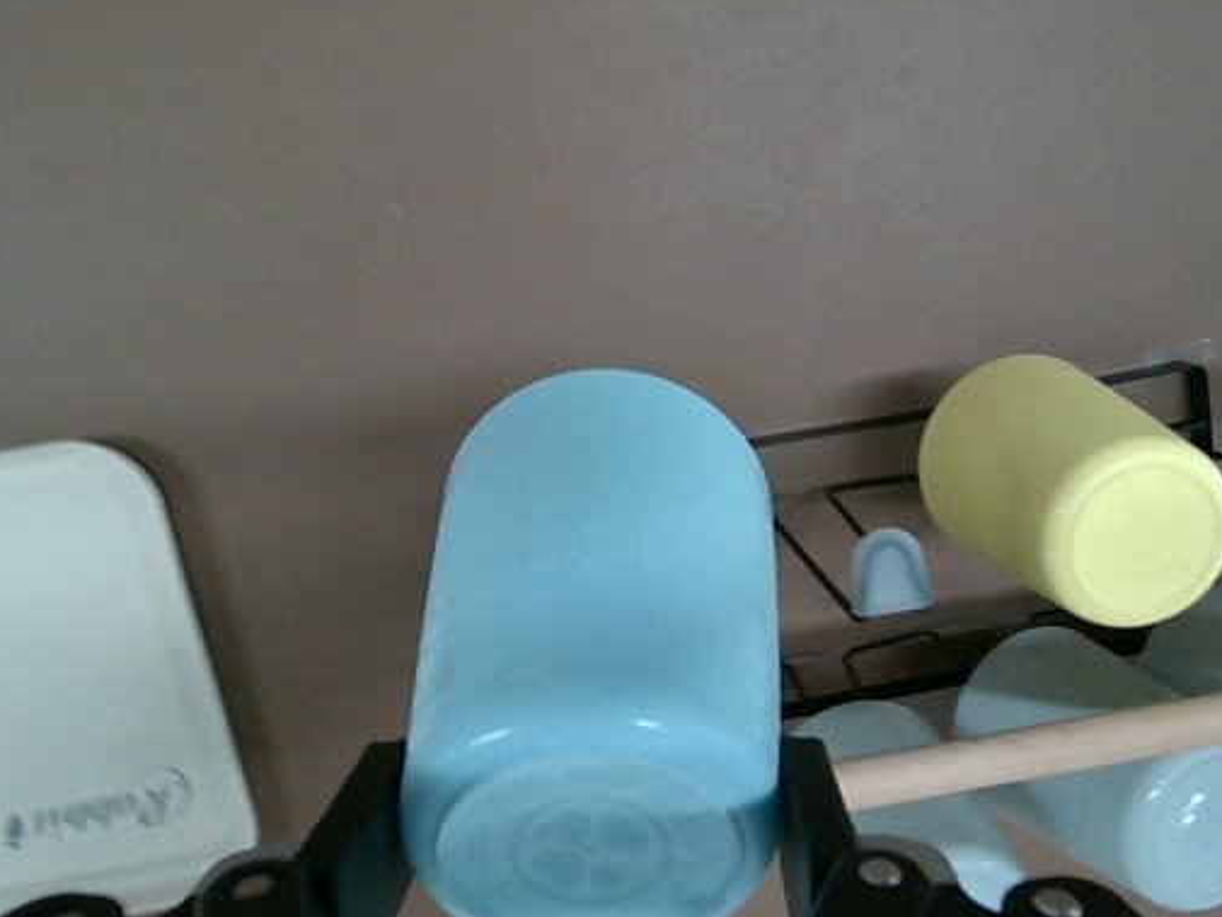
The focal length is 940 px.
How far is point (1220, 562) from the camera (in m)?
0.258
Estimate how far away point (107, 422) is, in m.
0.399
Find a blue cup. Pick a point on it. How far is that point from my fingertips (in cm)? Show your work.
Where the fingertips would meet: pixel (597, 781), depth ≈ 16.4 cm
Blue cup: pixel (594, 661), depth ≈ 13.2 cm
Ahead = object depth − fingertip depth = 13.2 − 16.4 = -3.2 cm
Right of the fingertips ≈ 0.2 cm
Down from the fingertips ≈ -2.9 cm
Distance = √(ahead² + right² + down²) = √((-3.2)² + 0.2² + (-2.9)²) = 4.3 cm
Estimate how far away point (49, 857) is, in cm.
43.3
